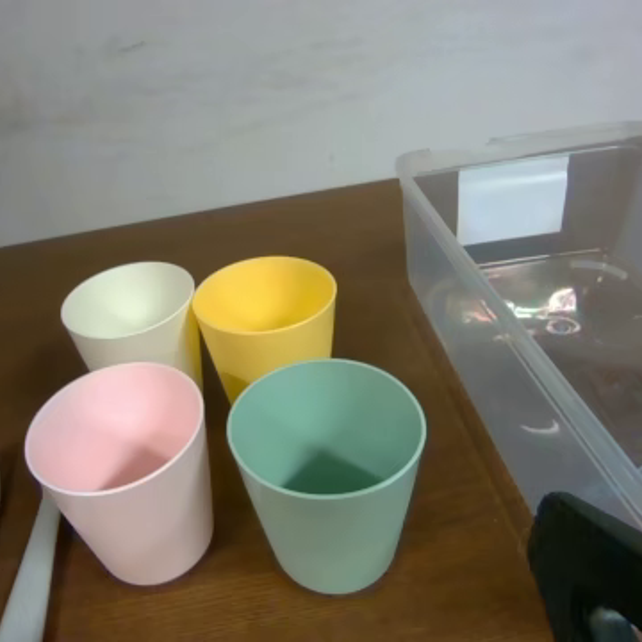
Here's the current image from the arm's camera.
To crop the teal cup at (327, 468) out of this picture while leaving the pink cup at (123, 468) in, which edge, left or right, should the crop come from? right
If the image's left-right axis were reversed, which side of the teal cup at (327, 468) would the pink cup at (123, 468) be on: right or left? right
